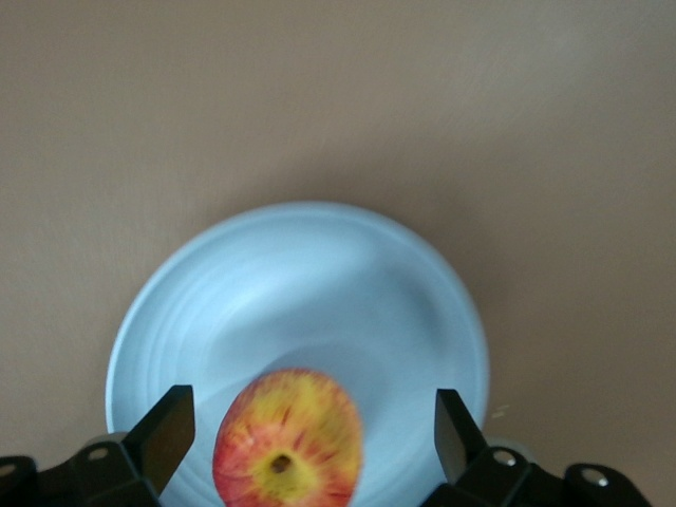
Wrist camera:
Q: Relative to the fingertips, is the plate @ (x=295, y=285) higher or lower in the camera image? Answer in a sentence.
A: The plate @ (x=295, y=285) is higher in the camera image.
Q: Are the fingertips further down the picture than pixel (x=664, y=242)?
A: Yes.
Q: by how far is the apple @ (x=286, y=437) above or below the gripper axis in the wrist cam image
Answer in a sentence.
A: For the arm to point straight at the apple @ (x=286, y=437), its up/down shift in the gripper's own frame is 0.018m down.
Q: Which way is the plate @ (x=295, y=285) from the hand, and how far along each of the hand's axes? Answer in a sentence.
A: The move that takes the tool tip to the plate @ (x=295, y=285), in its own frame, is 0.016m left, 0.040m up and 0.072m forward.
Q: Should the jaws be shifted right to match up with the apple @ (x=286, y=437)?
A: no
